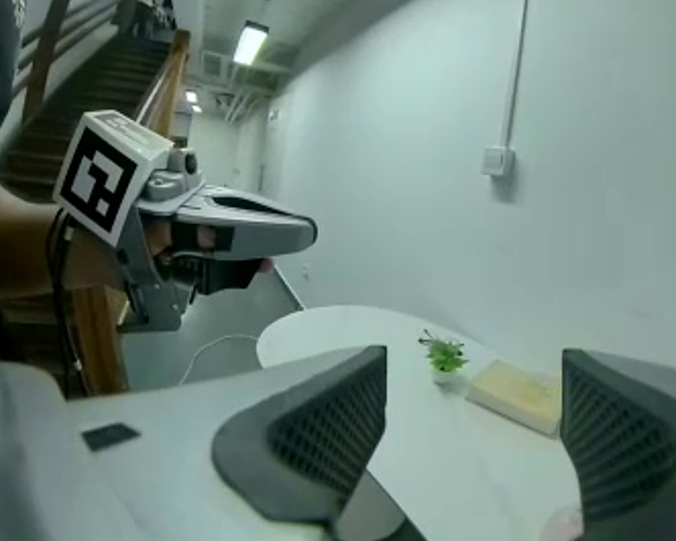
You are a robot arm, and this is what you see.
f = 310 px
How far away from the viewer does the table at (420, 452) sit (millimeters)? 567 millimeters
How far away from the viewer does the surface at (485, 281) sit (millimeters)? 891 millimeters
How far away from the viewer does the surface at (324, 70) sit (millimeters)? 2258 millimeters
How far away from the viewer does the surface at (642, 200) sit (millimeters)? 428 millimeters
